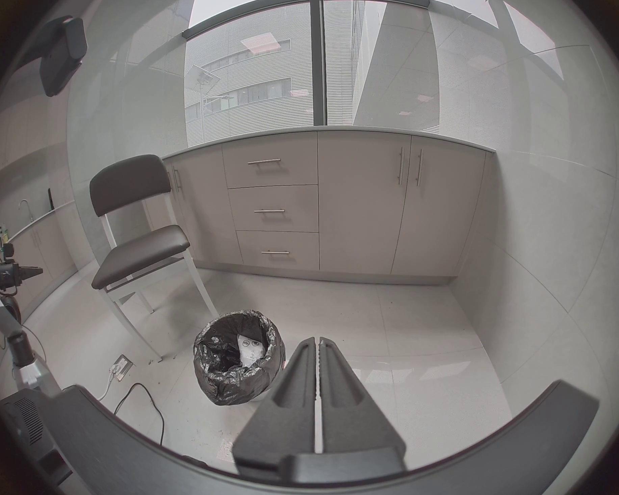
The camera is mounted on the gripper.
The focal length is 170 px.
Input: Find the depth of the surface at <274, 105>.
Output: ~103.3cm.
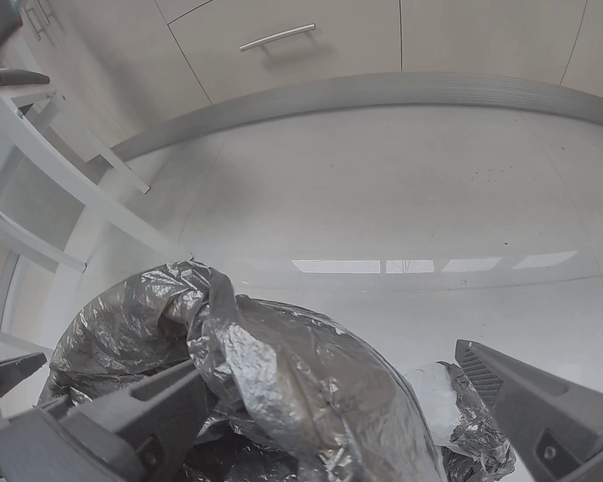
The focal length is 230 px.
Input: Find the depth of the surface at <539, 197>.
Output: ~25.9cm.
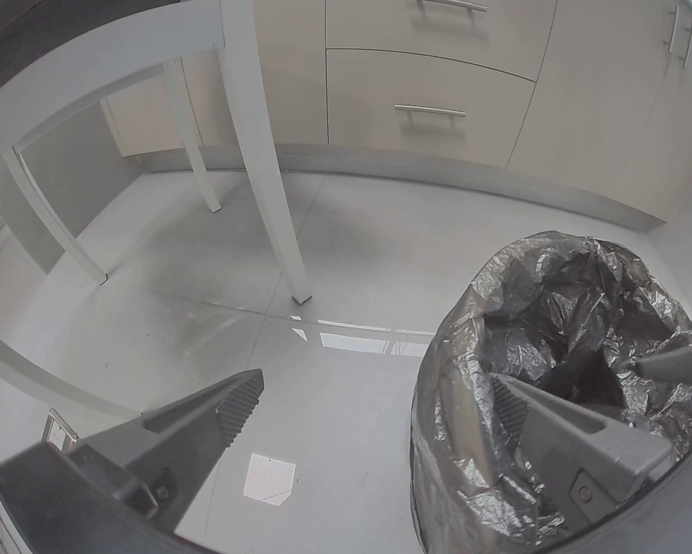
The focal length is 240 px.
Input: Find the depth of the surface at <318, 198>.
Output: ~58.7cm.
